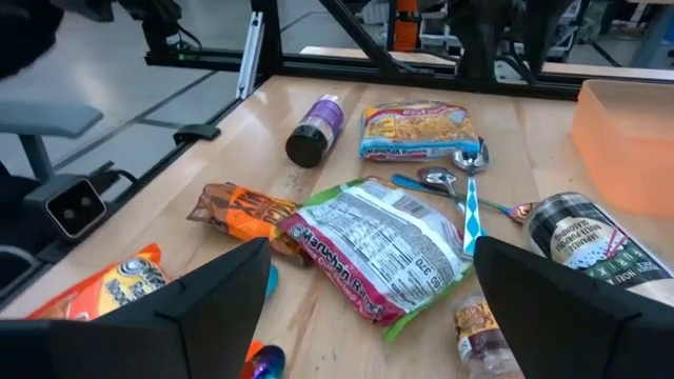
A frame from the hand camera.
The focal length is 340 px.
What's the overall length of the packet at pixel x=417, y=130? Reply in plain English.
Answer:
It's 122 mm long.
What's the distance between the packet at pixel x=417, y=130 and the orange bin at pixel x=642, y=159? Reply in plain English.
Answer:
Somewhere around 203 mm.
